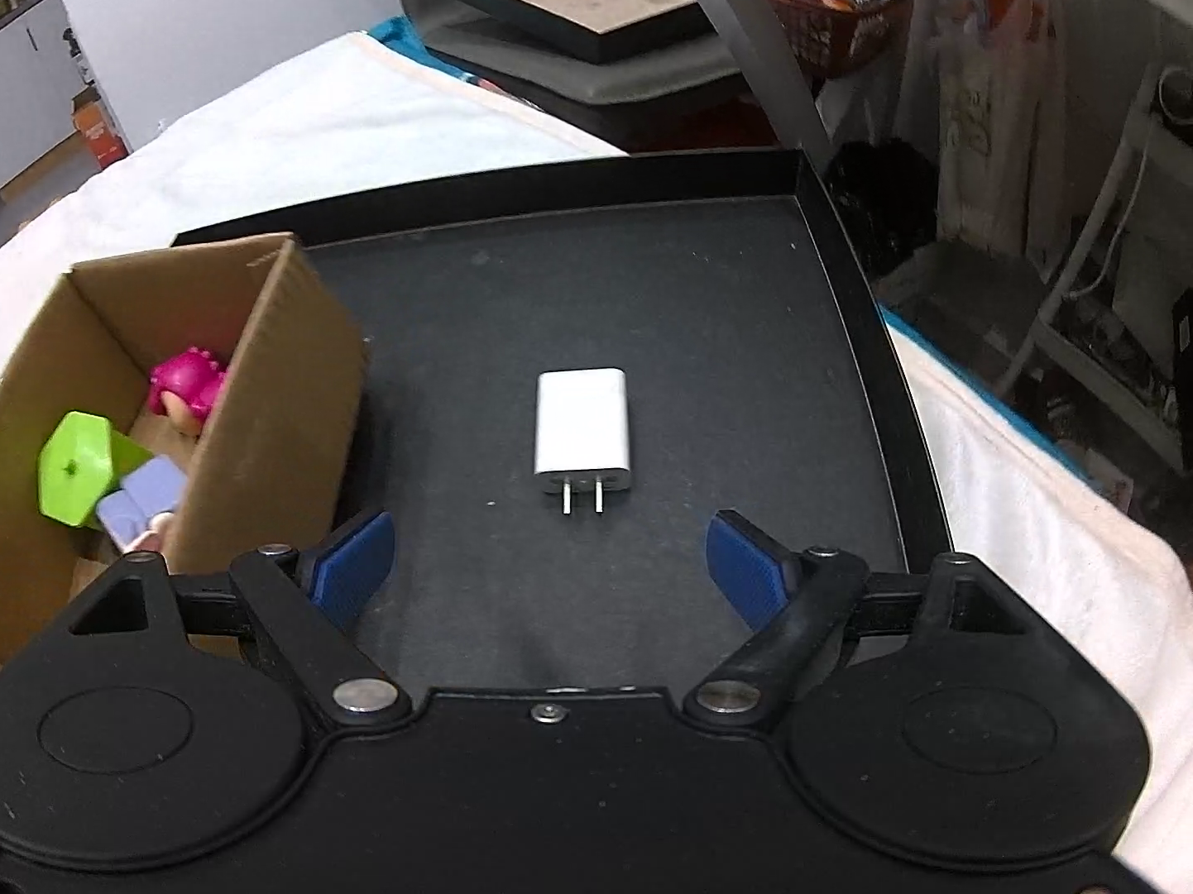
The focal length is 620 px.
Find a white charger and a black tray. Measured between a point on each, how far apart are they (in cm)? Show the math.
White charger: at (580, 427), depth ≈ 24.3 cm
Black tray: at (697, 286), depth ≈ 30.2 cm
Difference in the image plane ≈ 8.9 cm
Depth difference = 30.2 − 24.3 = 5.9 cm
Distance = √(difference in the image plane² + depth difference²) = √(8.9² + 5.9²) = 10.7 cm
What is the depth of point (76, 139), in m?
1.915
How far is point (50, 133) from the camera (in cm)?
185.5
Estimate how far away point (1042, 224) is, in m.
0.427
